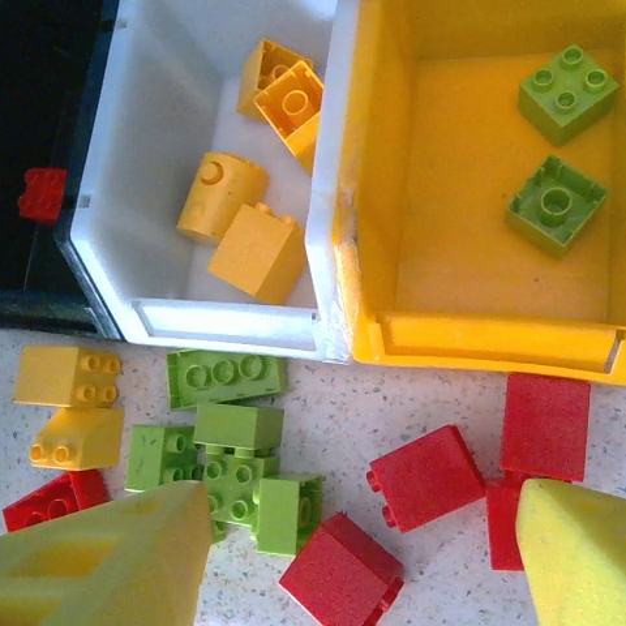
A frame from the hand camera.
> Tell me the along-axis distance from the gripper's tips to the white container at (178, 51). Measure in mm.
234 millimetres.
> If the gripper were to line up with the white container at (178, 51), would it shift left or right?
Left.
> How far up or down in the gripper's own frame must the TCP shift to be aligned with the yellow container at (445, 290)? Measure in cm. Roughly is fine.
3 centimetres down.
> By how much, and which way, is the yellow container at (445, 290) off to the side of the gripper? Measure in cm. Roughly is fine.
4 centimetres to the right.
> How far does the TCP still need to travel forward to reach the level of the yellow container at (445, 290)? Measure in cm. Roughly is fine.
16 centimetres.
